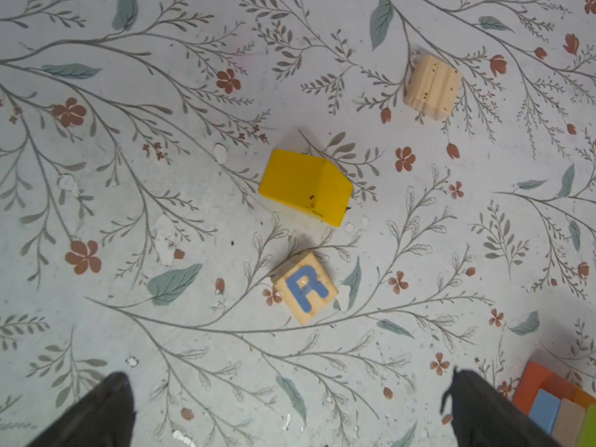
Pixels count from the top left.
Operator: Find the true width of the plain wooden block at <431, 90>. Round it.
Robot: roughly 0.04 meters
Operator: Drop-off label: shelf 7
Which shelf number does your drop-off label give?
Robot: Shelf 7
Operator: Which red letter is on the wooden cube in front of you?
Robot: The letter is blue, an R
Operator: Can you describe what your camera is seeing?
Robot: A few small blocks, including a yellow one and a wooden one with a letter, lie on a pale surface patterned with vines and flowers, with some coloured objects at the lower right and dark gripper tips along the bottom edge.
Operator: Along the viewing direction, how far away is the letter cube at <305, 286>? Round it.
Robot: roughly 0.20 meters
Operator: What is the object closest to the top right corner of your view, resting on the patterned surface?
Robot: A small, light wooden block
